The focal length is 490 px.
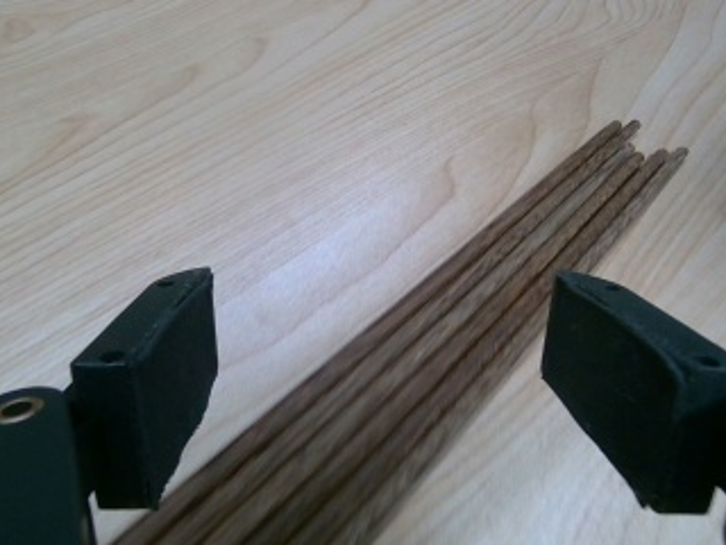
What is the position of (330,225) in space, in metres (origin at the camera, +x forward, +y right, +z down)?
(0.166, -0.011, -0.016)

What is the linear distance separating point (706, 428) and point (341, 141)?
0.483ft

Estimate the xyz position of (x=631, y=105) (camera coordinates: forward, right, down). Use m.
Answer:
(0.223, 0.118, -0.073)

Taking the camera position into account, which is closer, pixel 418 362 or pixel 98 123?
pixel 418 362

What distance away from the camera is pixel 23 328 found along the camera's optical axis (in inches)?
5.23

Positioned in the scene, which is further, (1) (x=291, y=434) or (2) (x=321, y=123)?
(2) (x=321, y=123)

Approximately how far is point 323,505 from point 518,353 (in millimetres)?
71

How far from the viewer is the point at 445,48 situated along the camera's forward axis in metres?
0.224

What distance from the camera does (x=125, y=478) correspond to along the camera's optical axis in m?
0.068

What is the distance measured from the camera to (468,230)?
6.88 inches

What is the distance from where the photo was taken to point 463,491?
132mm

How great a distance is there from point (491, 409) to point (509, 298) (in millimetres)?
35

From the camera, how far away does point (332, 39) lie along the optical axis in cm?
21.5

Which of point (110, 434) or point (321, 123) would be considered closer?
point (110, 434)

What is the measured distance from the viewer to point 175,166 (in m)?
0.168

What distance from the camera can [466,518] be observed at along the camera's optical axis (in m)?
0.128

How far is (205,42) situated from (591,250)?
17.2 cm

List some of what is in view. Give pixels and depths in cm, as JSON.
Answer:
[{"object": "chopsticks", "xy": [441, 341], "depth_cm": 14.7}]
